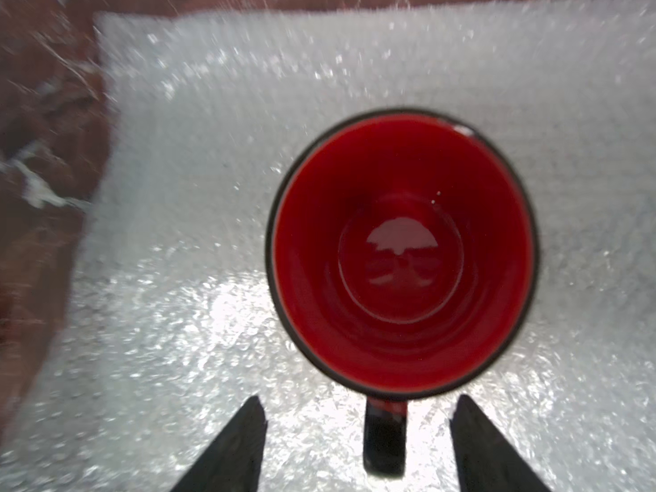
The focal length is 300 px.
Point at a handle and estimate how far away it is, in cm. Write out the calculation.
Location: (384, 439)
Opposite edges: (363, 436), (406, 438)
Size in the image = √((406 - 363)² + (438 - 436)²) = 43 px
Real size ≈ 1.5 cm
Distance = focal length × real size / size in the image = 300 × 1.5 / 43 = 10.5 cm
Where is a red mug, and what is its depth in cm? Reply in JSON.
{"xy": [402, 253], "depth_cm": 17.6}
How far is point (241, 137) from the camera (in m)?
0.201
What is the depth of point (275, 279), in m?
0.104
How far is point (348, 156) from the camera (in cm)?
11.8
